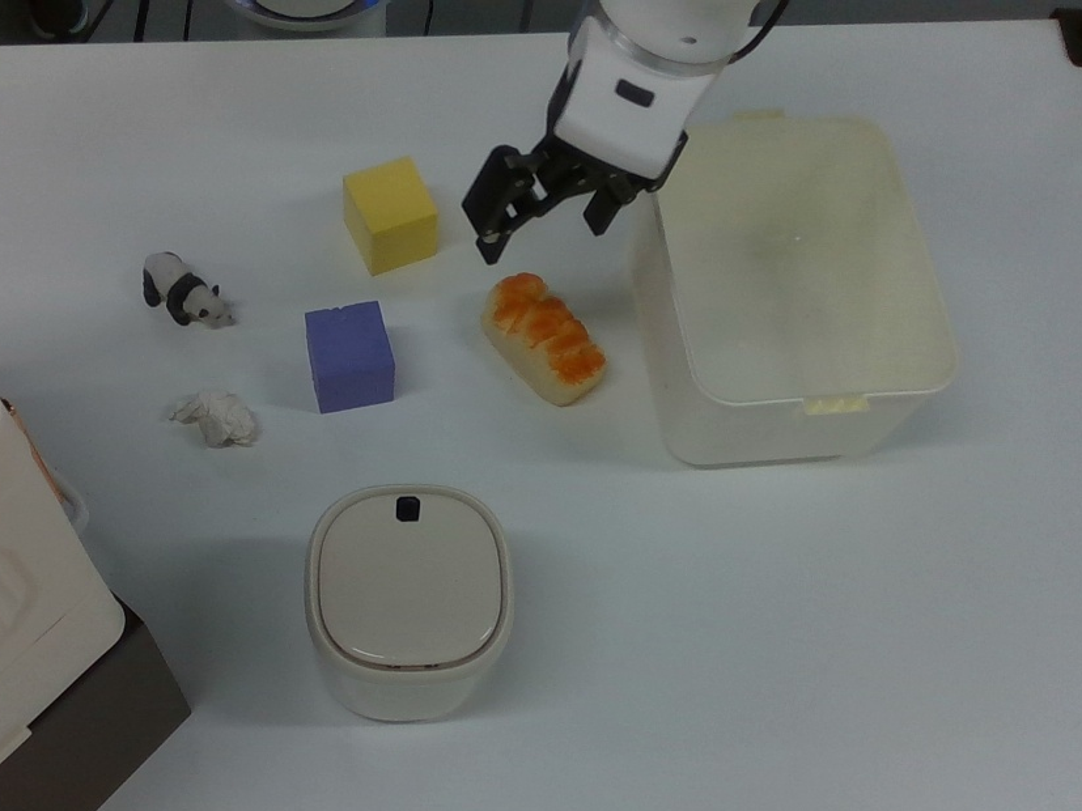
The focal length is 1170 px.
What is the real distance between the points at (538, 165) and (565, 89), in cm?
5.2
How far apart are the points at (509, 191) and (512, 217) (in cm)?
3.5
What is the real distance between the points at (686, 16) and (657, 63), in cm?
3.1
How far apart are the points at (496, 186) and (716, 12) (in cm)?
17.6
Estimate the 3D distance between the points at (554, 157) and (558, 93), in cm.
3.9
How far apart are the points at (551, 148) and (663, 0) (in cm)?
13.5
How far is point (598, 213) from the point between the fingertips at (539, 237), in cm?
4.6
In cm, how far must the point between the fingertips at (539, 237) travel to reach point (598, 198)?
5.0
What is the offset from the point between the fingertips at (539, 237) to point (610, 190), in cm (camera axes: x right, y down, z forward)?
4.8, -3.0, -1.5
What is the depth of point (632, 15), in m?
0.621
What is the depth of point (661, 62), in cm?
63.1
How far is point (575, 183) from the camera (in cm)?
74.6
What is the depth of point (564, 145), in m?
0.716
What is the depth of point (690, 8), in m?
0.603
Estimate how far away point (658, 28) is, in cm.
61.7
